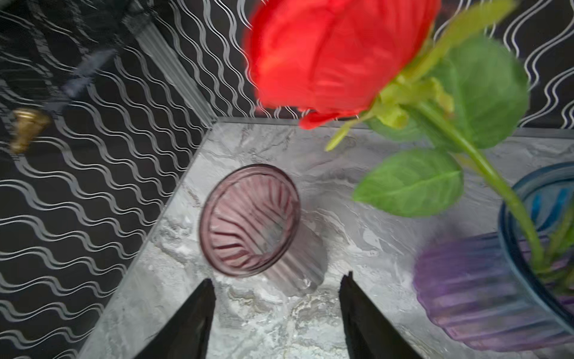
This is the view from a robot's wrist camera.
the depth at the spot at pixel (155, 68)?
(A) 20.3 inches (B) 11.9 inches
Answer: A
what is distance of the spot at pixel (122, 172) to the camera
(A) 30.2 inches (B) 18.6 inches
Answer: B
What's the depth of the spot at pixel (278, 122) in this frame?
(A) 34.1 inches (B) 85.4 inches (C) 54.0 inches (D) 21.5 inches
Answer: D
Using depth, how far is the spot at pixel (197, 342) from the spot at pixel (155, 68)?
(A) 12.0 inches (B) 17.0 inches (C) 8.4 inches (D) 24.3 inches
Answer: D
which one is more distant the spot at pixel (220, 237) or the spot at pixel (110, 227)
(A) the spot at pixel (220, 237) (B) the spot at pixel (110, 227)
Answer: B
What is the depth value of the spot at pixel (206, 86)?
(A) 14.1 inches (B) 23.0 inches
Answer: B
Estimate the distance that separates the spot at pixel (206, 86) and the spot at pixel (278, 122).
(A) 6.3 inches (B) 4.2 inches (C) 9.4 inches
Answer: C
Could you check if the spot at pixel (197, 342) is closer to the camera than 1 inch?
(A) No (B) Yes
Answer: A
